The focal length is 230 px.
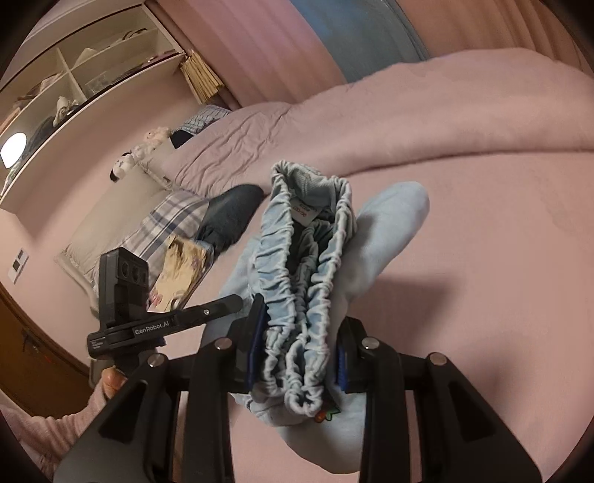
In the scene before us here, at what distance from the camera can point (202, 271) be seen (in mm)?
596

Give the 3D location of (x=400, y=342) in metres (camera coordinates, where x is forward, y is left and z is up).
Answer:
(0.204, -0.107, -0.104)

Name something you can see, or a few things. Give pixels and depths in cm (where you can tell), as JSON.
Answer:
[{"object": "doubled elastic waistband", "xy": [304, 282], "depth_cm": 10.4}, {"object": "wall shelf", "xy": [74, 74]}, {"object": "pink duvet", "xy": [427, 123], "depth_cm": 33.3}, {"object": "dark garment", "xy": [230, 216], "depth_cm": 61.7}, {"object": "plaid pillow", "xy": [160, 227], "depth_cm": 77.2}]

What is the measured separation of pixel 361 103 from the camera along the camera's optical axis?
646 millimetres

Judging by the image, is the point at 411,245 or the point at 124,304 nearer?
the point at 124,304

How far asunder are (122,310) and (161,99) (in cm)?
165.5

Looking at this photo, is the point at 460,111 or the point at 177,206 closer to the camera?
the point at 460,111

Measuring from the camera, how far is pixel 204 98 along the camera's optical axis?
50.49 inches

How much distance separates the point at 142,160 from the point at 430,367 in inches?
59.42

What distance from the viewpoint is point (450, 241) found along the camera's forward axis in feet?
0.795

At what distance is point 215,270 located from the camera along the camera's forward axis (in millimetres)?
567

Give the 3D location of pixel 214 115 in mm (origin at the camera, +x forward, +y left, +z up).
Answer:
(1234, 521, 793)

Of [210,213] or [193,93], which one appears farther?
[193,93]

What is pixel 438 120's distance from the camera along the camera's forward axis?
31.7 centimetres

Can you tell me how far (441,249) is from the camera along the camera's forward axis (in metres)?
0.245

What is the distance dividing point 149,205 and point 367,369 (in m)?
1.257

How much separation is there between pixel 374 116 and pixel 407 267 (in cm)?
40.0

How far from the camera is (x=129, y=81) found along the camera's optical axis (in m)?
0.877
